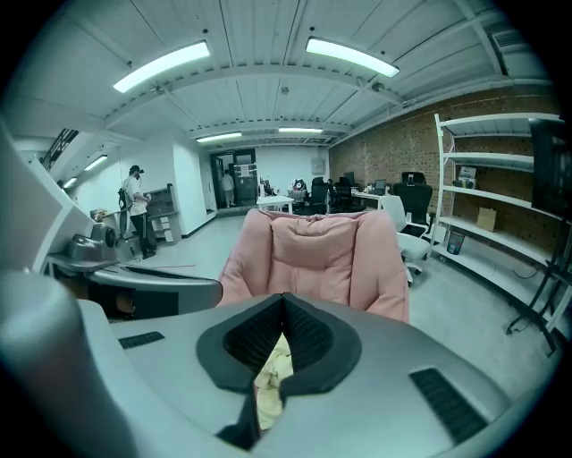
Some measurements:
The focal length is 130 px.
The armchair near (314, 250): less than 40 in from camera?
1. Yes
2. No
1
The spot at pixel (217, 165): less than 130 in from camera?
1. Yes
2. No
2
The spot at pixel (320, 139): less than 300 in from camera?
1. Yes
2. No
1
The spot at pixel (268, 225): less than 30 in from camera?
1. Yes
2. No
1
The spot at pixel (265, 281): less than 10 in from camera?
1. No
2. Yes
1
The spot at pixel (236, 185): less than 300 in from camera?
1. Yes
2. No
1
